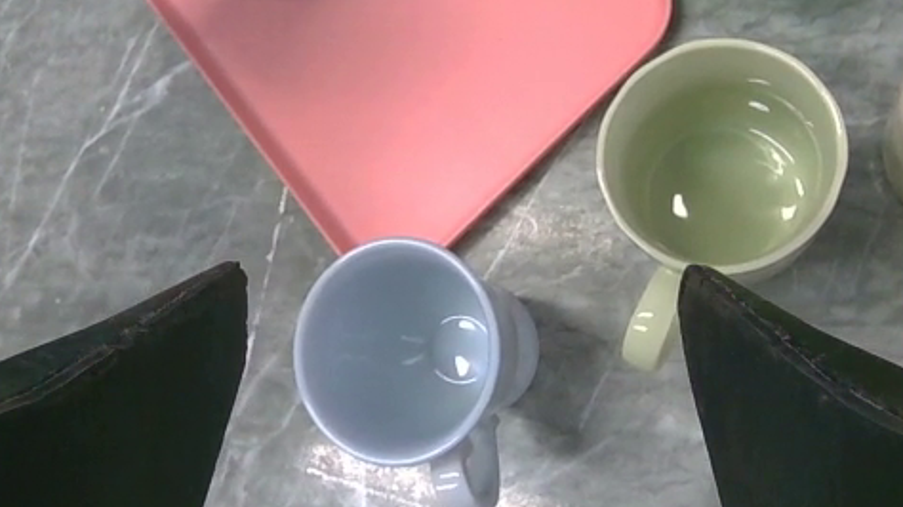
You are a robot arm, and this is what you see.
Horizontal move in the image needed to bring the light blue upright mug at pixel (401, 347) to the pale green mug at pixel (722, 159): right.
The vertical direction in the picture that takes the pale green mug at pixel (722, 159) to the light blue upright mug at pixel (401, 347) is down.
